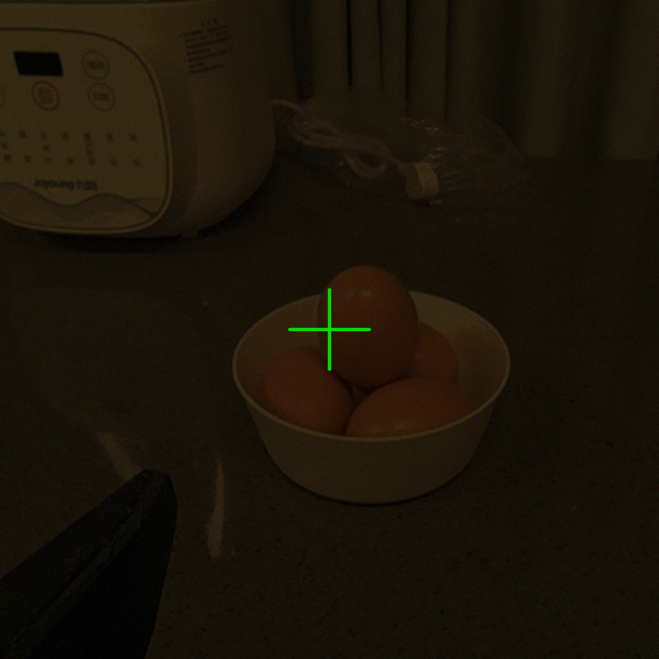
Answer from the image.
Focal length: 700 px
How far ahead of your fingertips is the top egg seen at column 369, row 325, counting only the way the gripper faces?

roughly 16.6 centimetres

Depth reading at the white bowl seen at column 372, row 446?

roughly 25.9 centimetres

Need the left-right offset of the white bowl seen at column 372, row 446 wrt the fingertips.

left by 1.4 centimetres

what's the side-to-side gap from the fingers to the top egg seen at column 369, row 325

left by 1.6 centimetres

